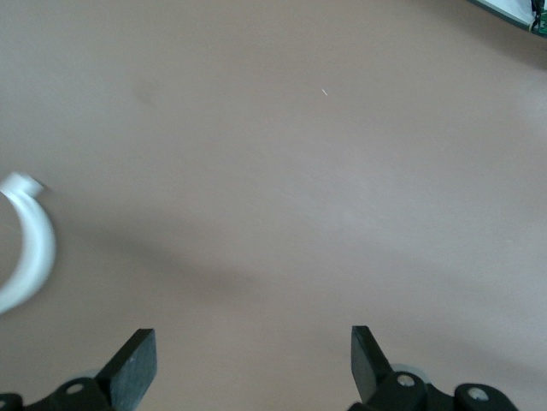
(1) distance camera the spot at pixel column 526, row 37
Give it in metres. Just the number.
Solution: 0.441
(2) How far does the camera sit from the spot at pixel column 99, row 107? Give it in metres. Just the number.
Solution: 0.385
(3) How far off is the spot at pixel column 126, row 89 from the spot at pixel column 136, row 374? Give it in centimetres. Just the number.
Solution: 35.1
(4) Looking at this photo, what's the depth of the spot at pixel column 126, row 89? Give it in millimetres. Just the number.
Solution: 388
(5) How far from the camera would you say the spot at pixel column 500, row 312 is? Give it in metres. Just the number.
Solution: 0.452
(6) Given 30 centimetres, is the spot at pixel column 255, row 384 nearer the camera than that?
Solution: No.
